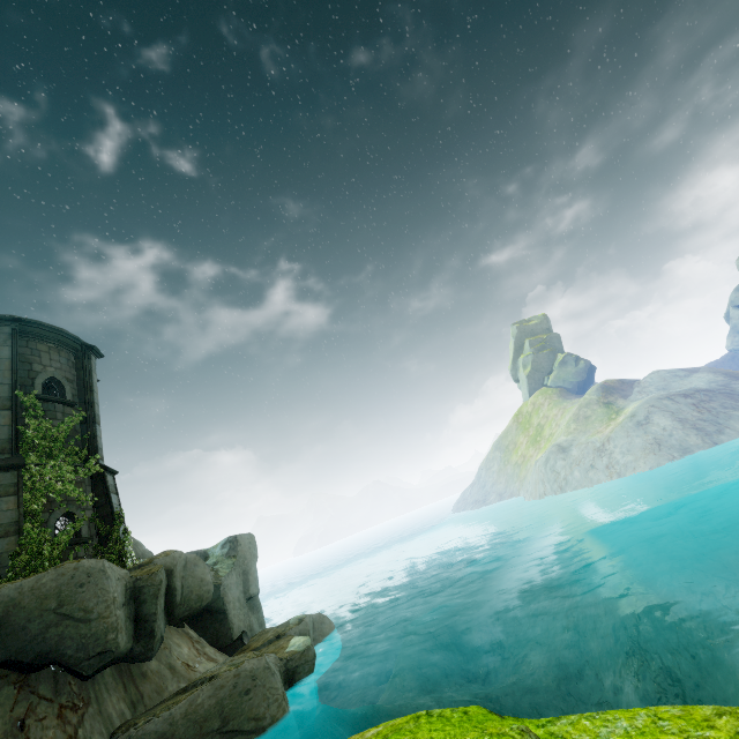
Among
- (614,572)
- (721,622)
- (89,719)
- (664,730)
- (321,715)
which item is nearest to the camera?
(664,730)

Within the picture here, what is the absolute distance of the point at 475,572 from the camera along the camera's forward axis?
35.8 m

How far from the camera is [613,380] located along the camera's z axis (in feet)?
130

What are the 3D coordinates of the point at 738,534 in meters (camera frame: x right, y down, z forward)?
(19.25, 8.59, 19.28)

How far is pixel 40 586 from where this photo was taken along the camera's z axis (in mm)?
9086

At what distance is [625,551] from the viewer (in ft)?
70.3

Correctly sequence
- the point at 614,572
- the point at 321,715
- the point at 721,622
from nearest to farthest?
1. the point at 321,715
2. the point at 721,622
3. the point at 614,572

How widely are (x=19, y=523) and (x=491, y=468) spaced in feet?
187

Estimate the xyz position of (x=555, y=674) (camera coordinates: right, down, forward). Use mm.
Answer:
(9857, 16144, 19531)

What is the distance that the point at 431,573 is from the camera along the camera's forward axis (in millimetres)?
46844

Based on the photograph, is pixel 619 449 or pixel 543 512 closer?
pixel 619 449

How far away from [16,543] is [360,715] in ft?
49.2

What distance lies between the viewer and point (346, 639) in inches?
1736

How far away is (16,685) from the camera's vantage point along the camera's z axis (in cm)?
855

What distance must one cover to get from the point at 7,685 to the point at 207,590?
5.94m

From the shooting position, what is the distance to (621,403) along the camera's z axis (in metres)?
35.2

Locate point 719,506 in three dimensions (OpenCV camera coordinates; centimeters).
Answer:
(1969, 769, 2077)

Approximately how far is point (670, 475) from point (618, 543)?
21.5 feet

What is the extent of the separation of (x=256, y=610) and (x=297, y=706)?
7.09 meters

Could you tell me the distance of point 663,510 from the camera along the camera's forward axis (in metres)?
22.0

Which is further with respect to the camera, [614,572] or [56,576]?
[614,572]

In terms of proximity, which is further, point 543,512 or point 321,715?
point 543,512

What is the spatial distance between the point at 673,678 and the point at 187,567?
820 inches
